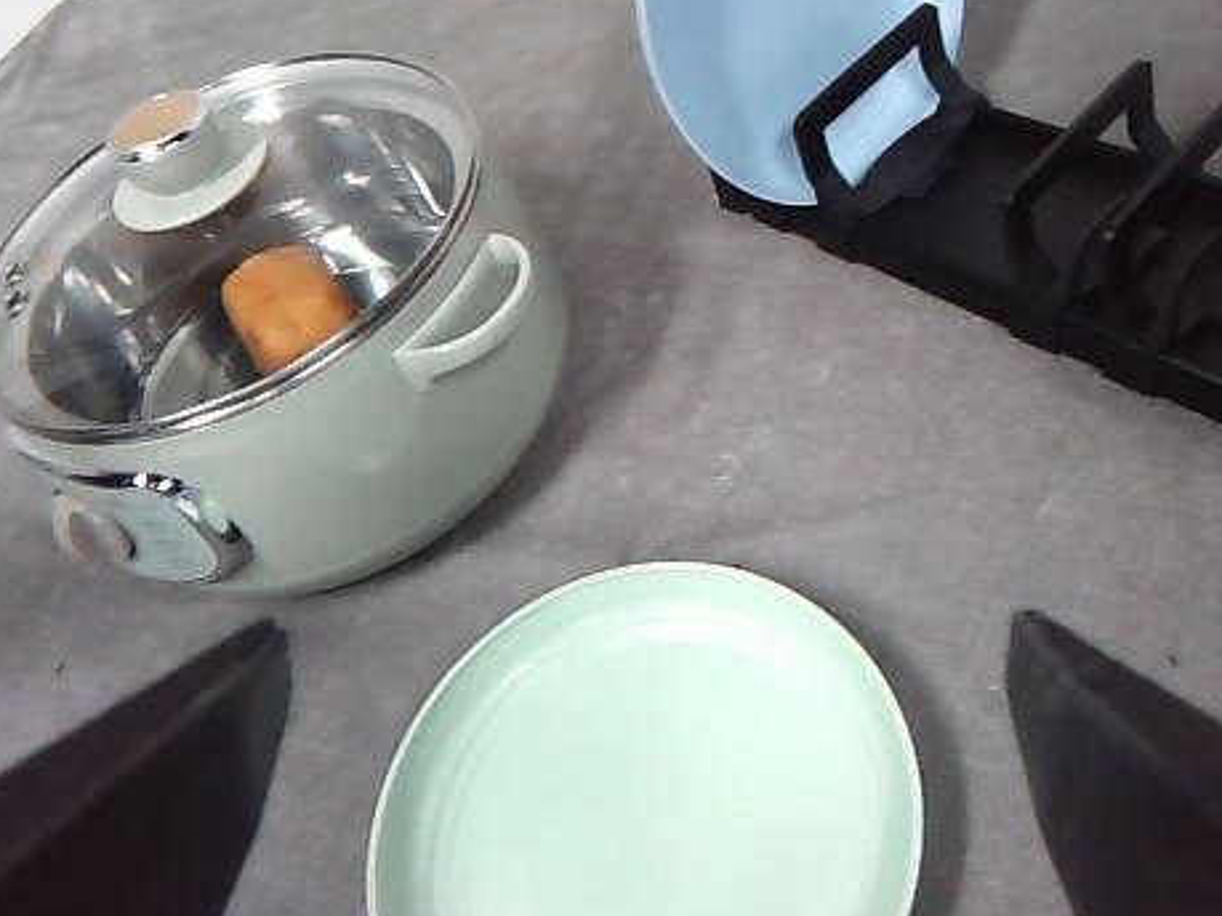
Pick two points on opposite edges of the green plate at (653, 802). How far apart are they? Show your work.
Real size ≈ 19.8 cm
Edges: (384, 785), (919, 785)
Apparent size = 919 − 384 = 535 px
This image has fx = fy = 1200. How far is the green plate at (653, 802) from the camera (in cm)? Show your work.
Distance = focal length × real size / apparent size = 1200 × 19.8 / 535 = 44.4 cm
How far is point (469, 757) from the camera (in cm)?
47.0
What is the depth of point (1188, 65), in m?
0.637
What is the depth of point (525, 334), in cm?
51.2
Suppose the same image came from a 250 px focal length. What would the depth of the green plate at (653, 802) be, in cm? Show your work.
Distance = focal length × real size / apparent size = 250 × 19.8 / 535 = 9.3 cm
